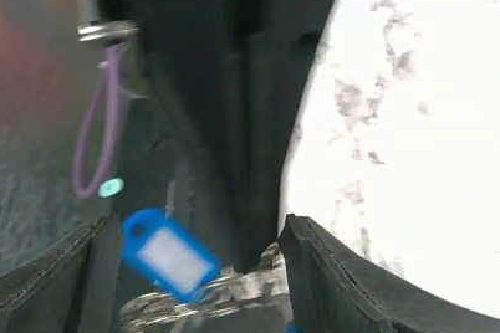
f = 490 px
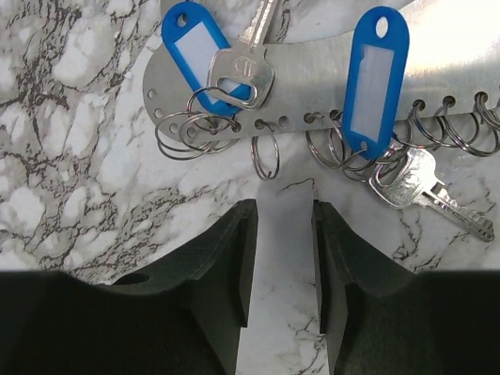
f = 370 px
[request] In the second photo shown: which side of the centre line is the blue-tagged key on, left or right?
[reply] right
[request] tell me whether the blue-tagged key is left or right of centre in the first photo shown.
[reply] left
